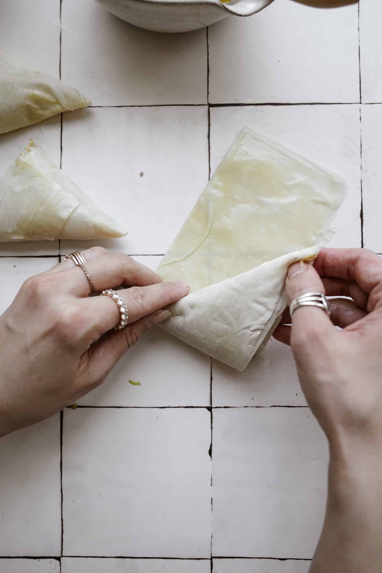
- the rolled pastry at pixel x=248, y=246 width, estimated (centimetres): 8.6
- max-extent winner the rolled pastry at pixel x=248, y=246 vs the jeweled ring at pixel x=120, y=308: rolled pastry
